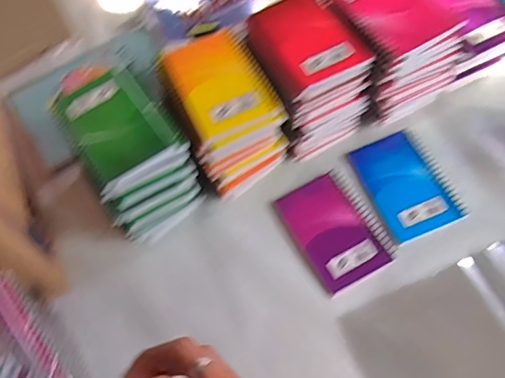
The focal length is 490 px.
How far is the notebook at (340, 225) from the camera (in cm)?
54.5
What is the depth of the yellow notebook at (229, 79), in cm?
52.9
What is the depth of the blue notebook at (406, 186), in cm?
56.3
